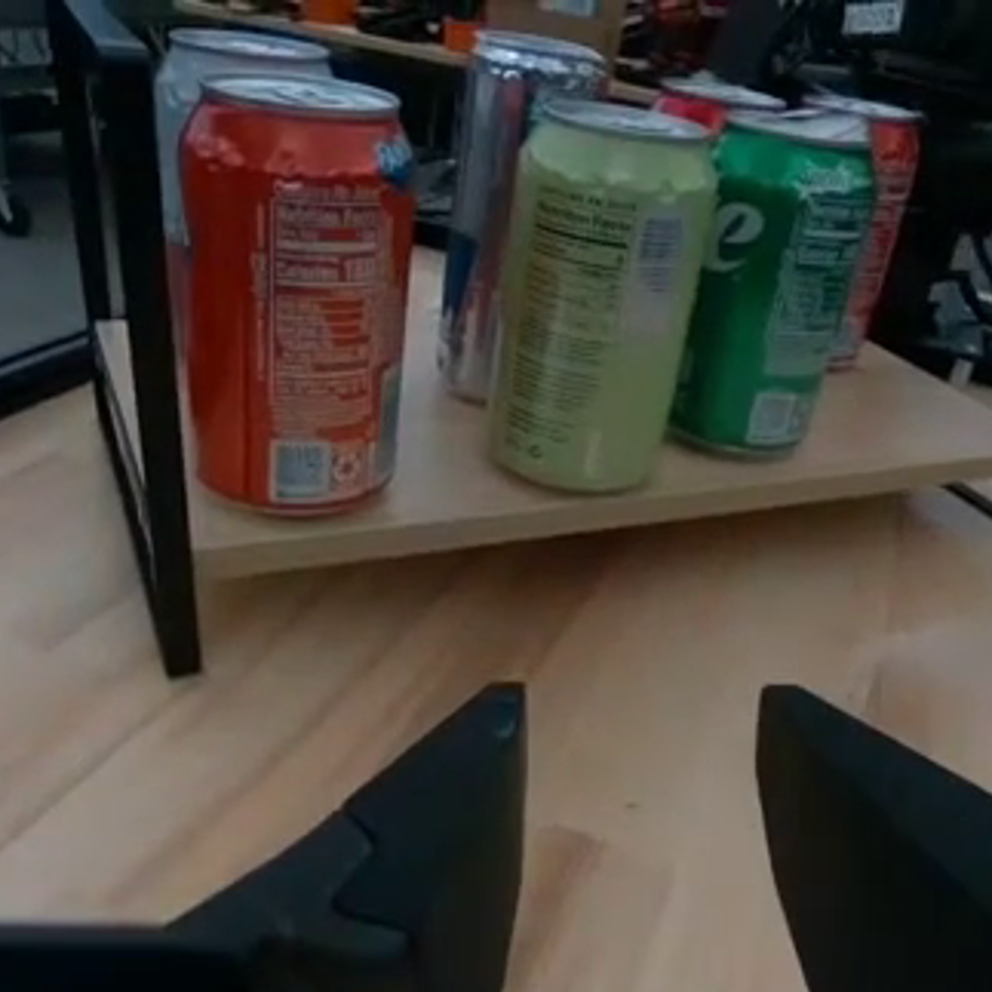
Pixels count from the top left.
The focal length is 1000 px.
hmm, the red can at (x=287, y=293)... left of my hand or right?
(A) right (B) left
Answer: B
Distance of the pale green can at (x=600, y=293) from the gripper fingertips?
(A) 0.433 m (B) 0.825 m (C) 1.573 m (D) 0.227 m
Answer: D
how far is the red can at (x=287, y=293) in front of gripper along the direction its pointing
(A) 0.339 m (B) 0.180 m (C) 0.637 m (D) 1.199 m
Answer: B
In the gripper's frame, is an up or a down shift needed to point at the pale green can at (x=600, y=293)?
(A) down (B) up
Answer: B
